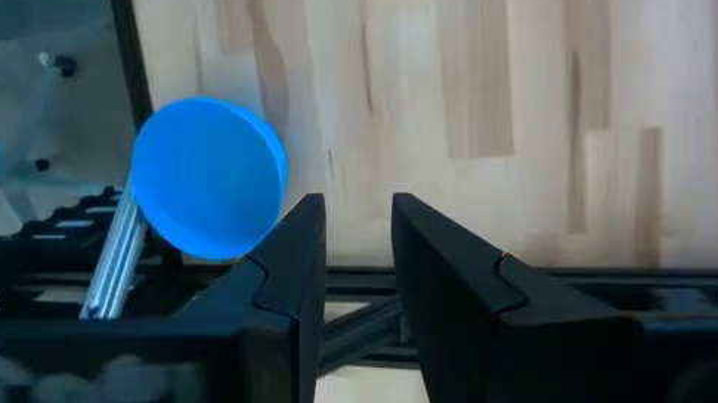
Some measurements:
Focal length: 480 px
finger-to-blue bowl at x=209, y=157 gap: 10.9 in.
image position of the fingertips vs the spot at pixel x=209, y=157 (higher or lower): Lower.
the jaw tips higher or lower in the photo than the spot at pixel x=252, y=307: Higher.
